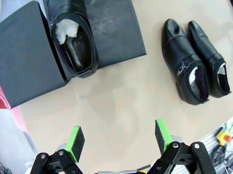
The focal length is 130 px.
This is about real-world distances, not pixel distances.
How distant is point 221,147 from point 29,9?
3.545ft

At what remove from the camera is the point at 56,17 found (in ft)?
0.625

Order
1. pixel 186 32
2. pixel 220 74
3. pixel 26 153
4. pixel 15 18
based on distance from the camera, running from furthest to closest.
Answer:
pixel 26 153 → pixel 186 32 → pixel 220 74 → pixel 15 18

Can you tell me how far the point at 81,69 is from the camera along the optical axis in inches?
10.91

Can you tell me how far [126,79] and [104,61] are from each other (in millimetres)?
101

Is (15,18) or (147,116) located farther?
(147,116)

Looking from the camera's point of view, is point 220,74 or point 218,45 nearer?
point 220,74

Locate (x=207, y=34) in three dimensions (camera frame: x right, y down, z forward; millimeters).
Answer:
(344, -210, 389)

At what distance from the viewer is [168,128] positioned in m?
0.412

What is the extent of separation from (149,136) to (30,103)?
1.354ft

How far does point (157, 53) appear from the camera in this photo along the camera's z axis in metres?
0.386

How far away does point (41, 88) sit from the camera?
1.021 feet

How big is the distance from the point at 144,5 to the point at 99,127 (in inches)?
16.62

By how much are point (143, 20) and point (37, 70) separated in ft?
1.125

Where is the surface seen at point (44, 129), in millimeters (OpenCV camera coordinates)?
(-248, 135, 388)

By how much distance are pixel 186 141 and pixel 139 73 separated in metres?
0.311

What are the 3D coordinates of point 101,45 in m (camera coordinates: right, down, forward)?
(-0.039, -0.105, 0.302)

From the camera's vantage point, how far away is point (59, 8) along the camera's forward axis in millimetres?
201

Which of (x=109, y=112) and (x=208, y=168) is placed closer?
(x=208, y=168)

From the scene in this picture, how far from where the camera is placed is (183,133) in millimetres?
417

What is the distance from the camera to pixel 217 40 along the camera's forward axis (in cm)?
39.3

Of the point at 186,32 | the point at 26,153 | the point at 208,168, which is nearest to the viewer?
the point at 208,168

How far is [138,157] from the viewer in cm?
41.5
